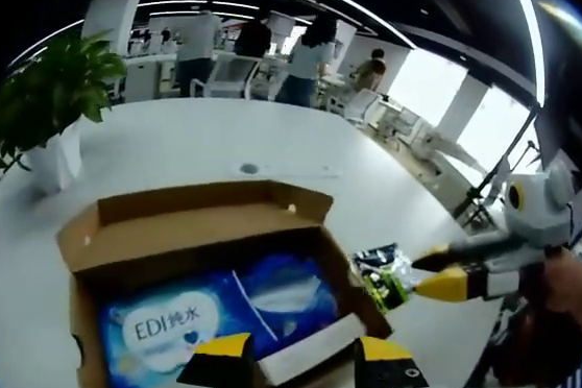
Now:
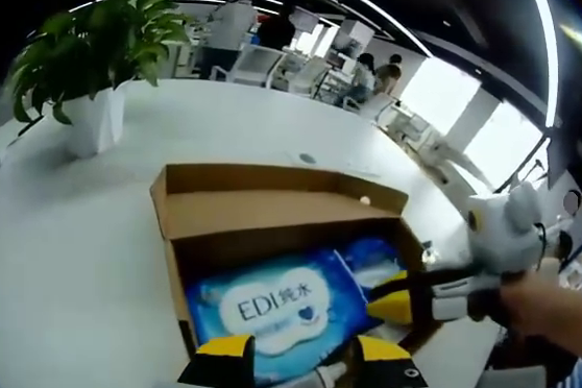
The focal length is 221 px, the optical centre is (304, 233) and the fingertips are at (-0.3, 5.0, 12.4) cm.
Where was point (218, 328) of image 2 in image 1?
[121, 345]
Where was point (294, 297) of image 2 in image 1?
[182, 320]
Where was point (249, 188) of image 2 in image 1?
[174, 210]
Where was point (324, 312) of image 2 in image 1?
[211, 336]
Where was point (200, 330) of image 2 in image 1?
[108, 347]
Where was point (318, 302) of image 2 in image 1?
[204, 327]
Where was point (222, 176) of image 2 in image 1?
[145, 203]
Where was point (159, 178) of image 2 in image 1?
[76, 217]
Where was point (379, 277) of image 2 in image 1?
[279, 299]
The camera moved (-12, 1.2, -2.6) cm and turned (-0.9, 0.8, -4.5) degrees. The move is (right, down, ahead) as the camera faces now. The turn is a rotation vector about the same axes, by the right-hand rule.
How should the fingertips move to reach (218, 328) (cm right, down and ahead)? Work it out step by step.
Match in image 1: (121, 345)
Lens distortion: too large to triangulate
Depth by eye ≈ 16.5 cm
Right of the camera ≈ -7.3 cm
Down from the camera ≈ 8.1 cm
From the fingertips = (right, down, depth) - fingertips = (-7.3, 8.1, 16.5) - (-0.3, 5.0, 12.4) = (-7.0, 3.1, 4.1) cm
If I closed now, would that point be between the fingertips? no
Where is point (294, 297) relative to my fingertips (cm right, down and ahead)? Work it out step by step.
Match in image 1: (182, 320)
Lens distortion: too large to triangulate
Depth by eye ≈ 20.7 cm
Right of the camera ≈ -1.0 cm
Down from the camera ≈ 6.2 cm
From the fingertips = (right, down, depth) - fingertips = (-1.0, 6.2, 20.7) - (-0.3, 5.0, 12.4) = (-0.7, 1.2, 8.3) cm
If I closed now, would that point be between the fingertips? no
